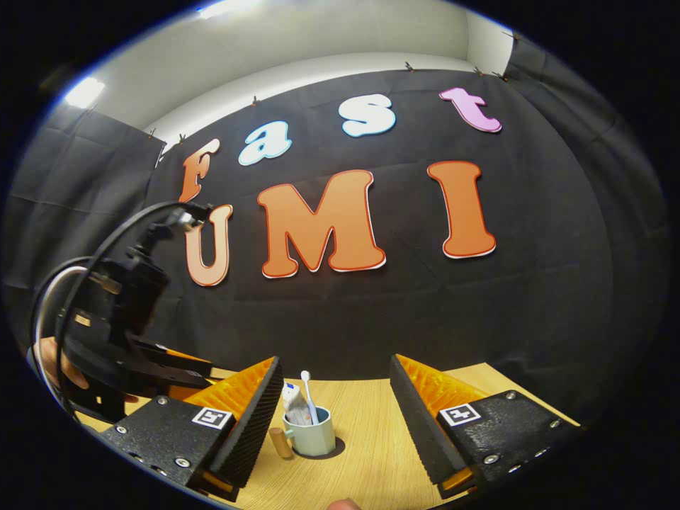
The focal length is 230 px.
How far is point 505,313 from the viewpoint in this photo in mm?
447

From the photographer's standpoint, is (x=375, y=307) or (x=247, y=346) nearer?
(x=375, y=307)

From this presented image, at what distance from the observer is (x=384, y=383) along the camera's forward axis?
0.483 m

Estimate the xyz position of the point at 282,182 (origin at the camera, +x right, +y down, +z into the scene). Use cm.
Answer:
(-17.7, -25.7, 65.3)

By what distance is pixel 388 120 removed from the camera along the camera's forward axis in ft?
1.947

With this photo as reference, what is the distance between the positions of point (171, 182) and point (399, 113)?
1056 mm

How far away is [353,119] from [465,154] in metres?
0.385

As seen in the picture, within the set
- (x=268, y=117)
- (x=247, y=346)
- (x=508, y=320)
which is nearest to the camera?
(x=508, y=320)

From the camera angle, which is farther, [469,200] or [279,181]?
[279,181]

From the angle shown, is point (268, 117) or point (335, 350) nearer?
point (335, 350)

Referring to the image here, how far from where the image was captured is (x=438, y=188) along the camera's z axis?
0.520 metres

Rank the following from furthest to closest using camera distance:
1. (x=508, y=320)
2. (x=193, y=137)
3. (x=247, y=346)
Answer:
(x=193, y=137) → (x=247, y=346) → (x=508, y=320)

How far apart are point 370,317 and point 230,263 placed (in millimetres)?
475

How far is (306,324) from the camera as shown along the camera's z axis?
0.584 meters

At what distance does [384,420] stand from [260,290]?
50.9cm

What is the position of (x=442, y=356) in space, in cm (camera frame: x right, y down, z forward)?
(26.8, 29.5, 48.7)

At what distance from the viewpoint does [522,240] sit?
0.441 m

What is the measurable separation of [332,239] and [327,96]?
680 millimetres

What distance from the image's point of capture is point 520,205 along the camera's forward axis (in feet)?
1.460

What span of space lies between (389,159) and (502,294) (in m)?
0.506

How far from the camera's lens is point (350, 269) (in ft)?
1.842

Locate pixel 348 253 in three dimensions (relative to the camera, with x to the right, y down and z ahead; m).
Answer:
(0.022, -0.003, 0.566)

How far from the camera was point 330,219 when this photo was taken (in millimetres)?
588
